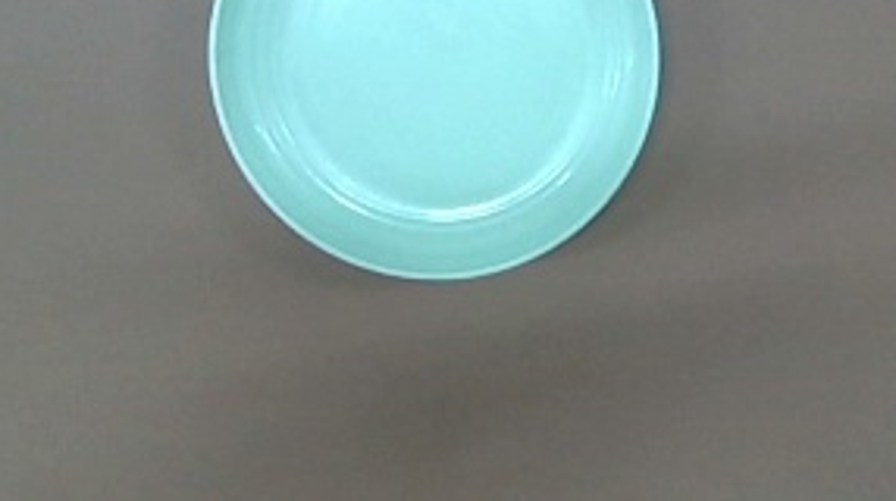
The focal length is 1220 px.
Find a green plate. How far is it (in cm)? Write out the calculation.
Position in the image: (433, 57)
Edges: (208, 57), (659, 57)
Size in pixels = 659 - 208 = 451 px
Physical size ≈ 19.7 cm
Distance = focal length * physical size / size in pixels = 1220 * 19.7 / 451 = 53.3 cm
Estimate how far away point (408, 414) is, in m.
0.59
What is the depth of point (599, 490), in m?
0.60
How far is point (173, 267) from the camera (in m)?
0.57
